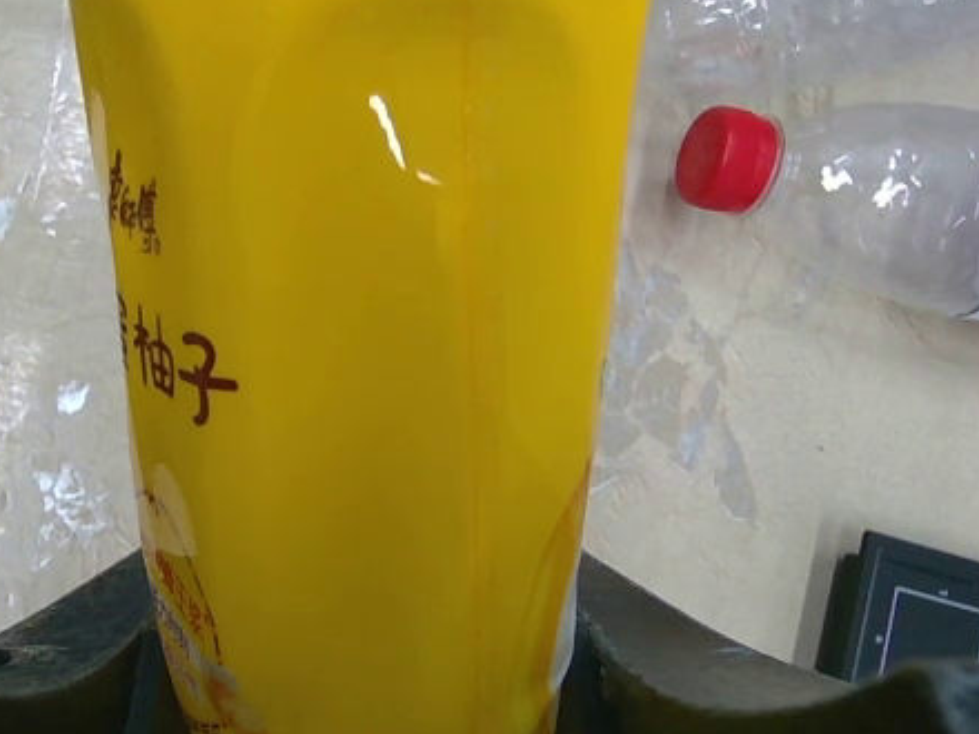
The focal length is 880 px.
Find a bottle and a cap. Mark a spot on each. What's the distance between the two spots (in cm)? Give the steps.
Bottle: at (935, 207), depth ≈ 26.4 cm
Cap: at (728, 159), depth ≈ 26.3 cm
Difference across the image ≈ 6.6 cm
Depth difference = 26.4 - 26.3 = 0.1 cm
Straight-line distance = √(difference across the image² + depth difference²) = √(6.6² + 0.1²) = 6.6 cm
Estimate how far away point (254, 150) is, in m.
0.055
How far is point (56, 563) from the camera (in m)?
0.261
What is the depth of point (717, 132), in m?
0.267
